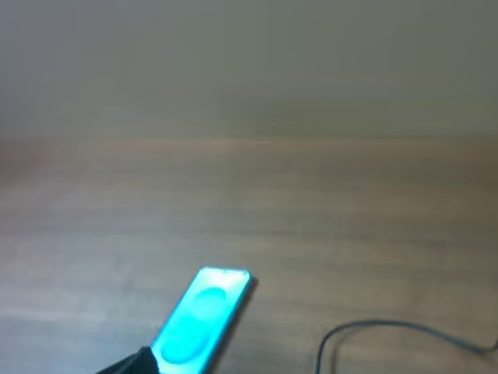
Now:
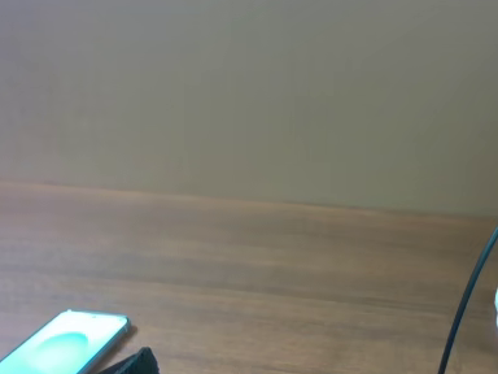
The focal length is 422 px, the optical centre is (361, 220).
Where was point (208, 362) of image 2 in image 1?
[318, 307]
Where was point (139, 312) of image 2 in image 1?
[257, 264]
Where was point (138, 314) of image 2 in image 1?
[256, 267]
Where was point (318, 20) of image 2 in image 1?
out of view
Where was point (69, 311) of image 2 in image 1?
[205, 268]
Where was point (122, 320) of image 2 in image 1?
[245, 274]
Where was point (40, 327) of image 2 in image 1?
[189, 282]
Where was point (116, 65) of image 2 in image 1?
[186, 25]
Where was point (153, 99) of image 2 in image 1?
[225, 53]
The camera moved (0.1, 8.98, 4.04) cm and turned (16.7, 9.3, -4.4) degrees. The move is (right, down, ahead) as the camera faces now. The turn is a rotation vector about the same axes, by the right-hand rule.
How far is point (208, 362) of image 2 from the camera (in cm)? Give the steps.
Same point in image 1: (318, 307)
Lens distortion: small
Without the rotation = (318, 307) rotated by (-16.7, -9.3, 4.4) degrees = (225, 446)
Disparity in y = 446 - 362 = 84 px
Pixels from centre = 446 - 220 = 226 px
Depth = (focal length * move down - pixels from centre * move ahead) / disparity = (422 * 8.98 - 226 * 4.04) / 84 = (3789.56 - 913.04) / 84 = 2876.52 / 84 = 34.2 cm
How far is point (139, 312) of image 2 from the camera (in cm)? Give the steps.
Same point in image 1: (257, 264)
Lens distortion: small
Without the rotation = (257, 264) rotated by (-16.7, -9.3, 4.4) degrees = (160, 391)
Disparity in y = 391 - 312 = 79 px
Pixels from centre = 391 - 220 = 171 px
Depth = (focal length * move down - pixels from centre * move ahead) / disparity = (422 * 8.98 - 171 * 4.04) / 79 = (3789.56 - 690.84) / 79 = 3098.72 / 79 = 39.2 cm
